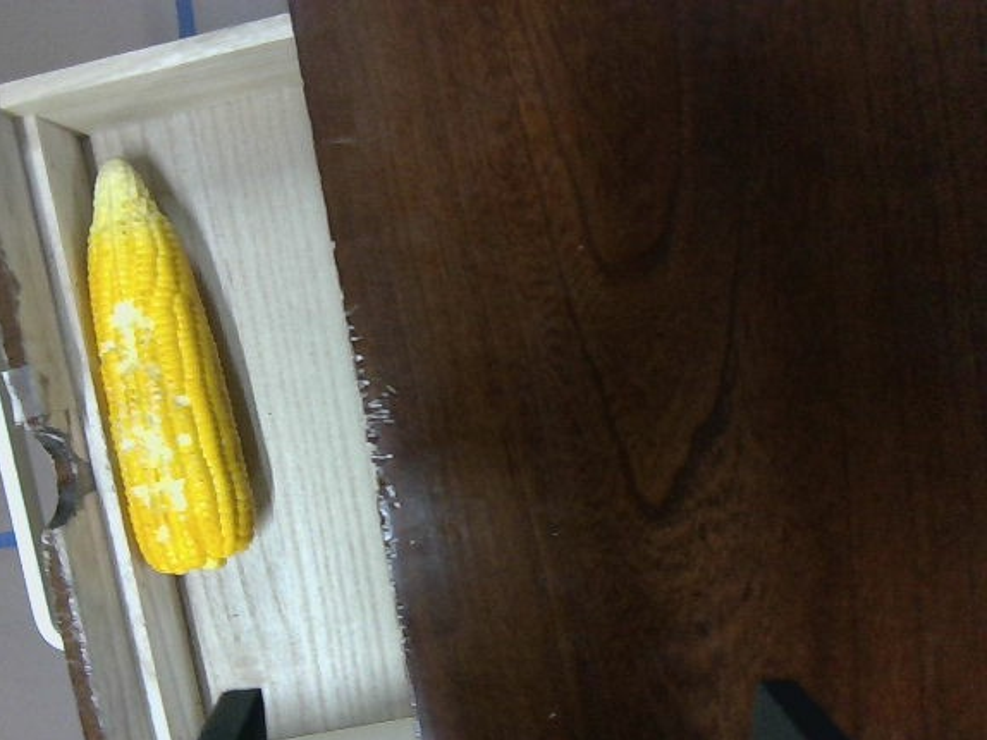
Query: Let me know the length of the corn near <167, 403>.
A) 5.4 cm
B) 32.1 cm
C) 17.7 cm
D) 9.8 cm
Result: C
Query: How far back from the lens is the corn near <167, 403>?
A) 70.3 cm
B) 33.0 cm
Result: B
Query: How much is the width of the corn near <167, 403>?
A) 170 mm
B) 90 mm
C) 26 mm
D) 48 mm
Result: D
